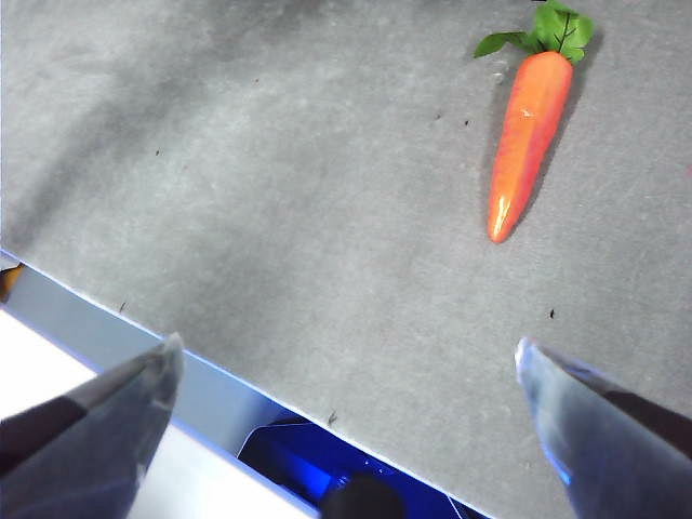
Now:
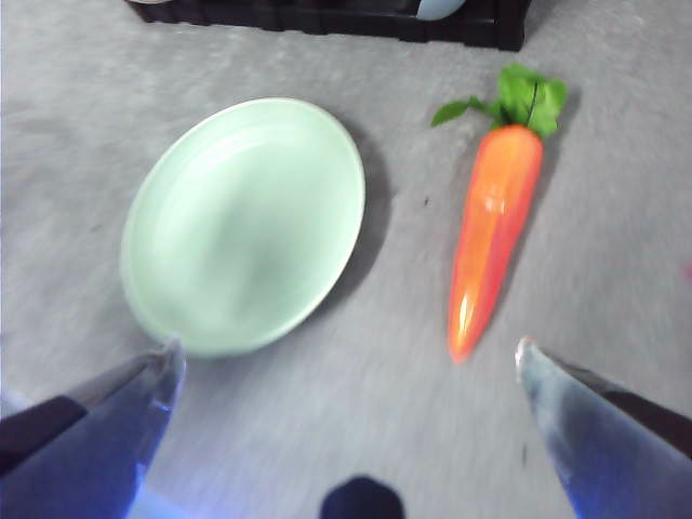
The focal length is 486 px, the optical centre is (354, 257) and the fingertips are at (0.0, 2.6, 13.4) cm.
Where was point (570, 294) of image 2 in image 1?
[593, 192]
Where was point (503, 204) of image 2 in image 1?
[538, 115]
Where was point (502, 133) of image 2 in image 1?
[539, 56]
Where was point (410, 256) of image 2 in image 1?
[452, 166]
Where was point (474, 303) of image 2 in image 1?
[512, 193]
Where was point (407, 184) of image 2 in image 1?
[449, 109]
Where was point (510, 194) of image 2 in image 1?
[545, 107]
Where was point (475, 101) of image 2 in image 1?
[513, 34]
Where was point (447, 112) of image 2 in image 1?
[487, 45]
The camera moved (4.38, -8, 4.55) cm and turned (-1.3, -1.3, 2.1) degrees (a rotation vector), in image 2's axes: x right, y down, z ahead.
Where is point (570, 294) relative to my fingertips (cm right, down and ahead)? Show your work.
Match in image 1: (593, 192)
Lens distortion: small
Without the rotation = (593, 192) rotated by (1.3, 1.3, -2.1) degrees = (605, 171)
Parallax in y = 171 - 294 = -123 px
Pixels from centre = 171 - 257 = -86 px
Depth = (focal length * move down - pixels from centre * move ahead) / parallax = (486 * (-8) - (-86) * 4.55) / (-123) = (-3888 - (-391.3)) / (-123) = -3496.7 / (-123) = 28.4 cm
Right of the camera ≈ 12.5 cm
Down from the camera ≈ 2.1 cm
Offset = (right, down, depth) - fingertips = (12.5, 2.1, 28.4) - (0.0, 2.6, 13.4) = (12.5, -0.5, 15.0) cm
Would the fingertips close on that exact spot? no
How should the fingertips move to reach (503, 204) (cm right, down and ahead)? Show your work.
Match in image 1: (538, 115)
Lens distortion: small
Without the rotation = (538, 115) rotated by (1.3, 1.3, -2.1) degrees = (546, 95)
Parallax in y = 95 - 204 = -109 px
Pixels from centre = 95 - 257 = -162 px
Depth = (focal length * move down - pixels from centre * move ahead) / parallax = (486 * (-8) - (-162) * 4.55) / (-109) = (-3888 - (-737.1)) / (-109) = -3150.9 / (-109) = 28.9 cm
Right of the camera = (x - centre x) * depth / focal length = (503 - 354) * 28.9 / 486 = 8.9 cm
Down from the camera = (y - centre y) * depth / focal length = (204 - 257) * 28.9 / 486 = -3.2 cm
Offset = (right, down, depth) - fingertips = (8.9, -3.2, 28.9) - (0.0, 2.6, 13.4) = (8.9, -5.8, 15.5) cm
Would the fingertips close on that exact spot? no
